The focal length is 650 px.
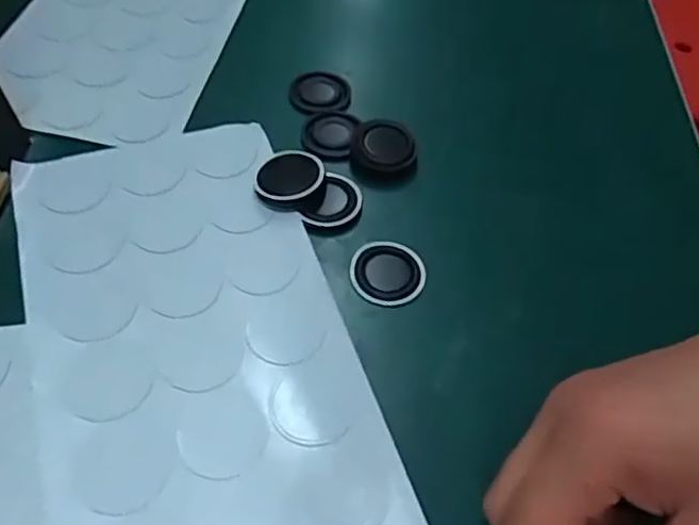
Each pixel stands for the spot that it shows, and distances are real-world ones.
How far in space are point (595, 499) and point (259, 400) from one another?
14.7cm

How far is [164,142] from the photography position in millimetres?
383

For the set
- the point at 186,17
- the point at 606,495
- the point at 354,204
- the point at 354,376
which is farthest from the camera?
the point at 186,17

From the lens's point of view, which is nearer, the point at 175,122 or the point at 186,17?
the point at 175,122

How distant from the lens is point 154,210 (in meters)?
0.355

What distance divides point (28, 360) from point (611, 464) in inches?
9.78

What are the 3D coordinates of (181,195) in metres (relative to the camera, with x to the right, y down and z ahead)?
(-0.094, -0.037, 0.363)

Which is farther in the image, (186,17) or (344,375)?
(186,17)

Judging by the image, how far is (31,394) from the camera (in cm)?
28.9

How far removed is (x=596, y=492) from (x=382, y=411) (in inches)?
4.04

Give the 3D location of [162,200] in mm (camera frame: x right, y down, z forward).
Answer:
(-103, -34, 360)

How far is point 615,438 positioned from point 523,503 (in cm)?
4.1

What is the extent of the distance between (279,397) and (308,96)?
204 millimetres

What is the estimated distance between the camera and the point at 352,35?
709 mm

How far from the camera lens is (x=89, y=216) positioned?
34.8 centimetres

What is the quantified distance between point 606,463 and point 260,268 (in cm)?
19.3

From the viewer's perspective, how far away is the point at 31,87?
40.3 centimetres

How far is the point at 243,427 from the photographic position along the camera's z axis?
28.4 cm

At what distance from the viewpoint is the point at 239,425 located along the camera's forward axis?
28.4 centimetres

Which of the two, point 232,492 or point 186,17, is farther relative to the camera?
point 186,17

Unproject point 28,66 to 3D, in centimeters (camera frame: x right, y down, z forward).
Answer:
(-20.4, -12.4, 41.5)

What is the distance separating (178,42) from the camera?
43.6cm

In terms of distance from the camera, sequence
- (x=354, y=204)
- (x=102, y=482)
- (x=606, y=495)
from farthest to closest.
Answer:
(x=354, y=204) > (x=102, y=482) > (x=606, y=495)
